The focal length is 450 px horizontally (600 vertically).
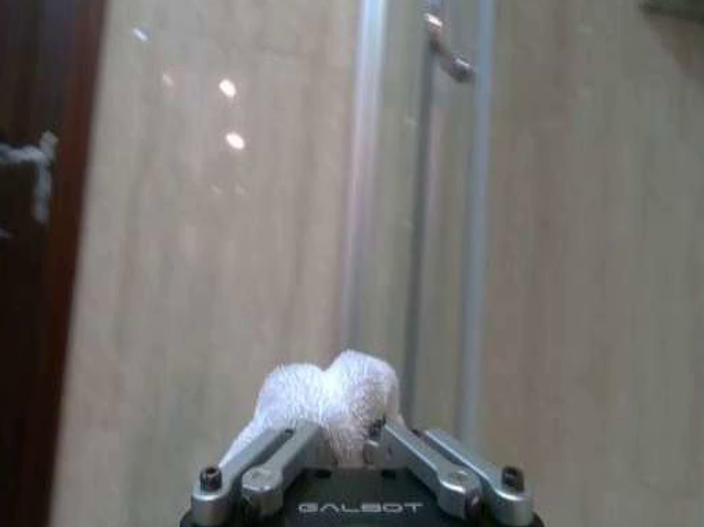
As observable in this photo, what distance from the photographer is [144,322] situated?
2.826ft

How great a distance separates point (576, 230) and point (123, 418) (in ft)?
3.30

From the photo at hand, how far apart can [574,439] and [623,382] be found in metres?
0.15

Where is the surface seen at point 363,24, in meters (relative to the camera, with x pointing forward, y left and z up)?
(0.984, -0.024, 0.387)

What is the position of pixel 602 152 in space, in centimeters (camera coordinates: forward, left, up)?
(106.9, -57.2, 18.9)

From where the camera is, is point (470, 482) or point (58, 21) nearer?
point (470, 482)

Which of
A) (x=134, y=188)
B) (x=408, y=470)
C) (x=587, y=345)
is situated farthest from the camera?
(x=587, y=345)

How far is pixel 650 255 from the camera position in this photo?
1.07 meters

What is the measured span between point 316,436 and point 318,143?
82.6 centimetres

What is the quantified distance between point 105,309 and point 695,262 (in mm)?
1285

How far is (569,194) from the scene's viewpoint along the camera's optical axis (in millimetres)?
1050

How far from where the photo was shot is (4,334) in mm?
909

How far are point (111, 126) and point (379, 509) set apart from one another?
3.053 ft

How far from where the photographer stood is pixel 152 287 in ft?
2.85

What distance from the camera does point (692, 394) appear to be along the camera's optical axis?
1.05 meters

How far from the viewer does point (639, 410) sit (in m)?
1.03

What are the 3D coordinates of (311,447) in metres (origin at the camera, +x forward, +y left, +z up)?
(0.158, 0.014, -0.049)

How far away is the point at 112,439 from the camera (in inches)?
32.87

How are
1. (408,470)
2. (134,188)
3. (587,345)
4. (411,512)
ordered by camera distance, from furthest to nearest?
(587,345)
(134,188)
(408,470)
(411,512)

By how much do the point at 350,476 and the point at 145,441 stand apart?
832 mm

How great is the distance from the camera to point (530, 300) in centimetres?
101.6

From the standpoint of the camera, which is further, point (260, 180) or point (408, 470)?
point (260, 180)

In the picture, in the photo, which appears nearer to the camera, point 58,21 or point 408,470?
point 408,470
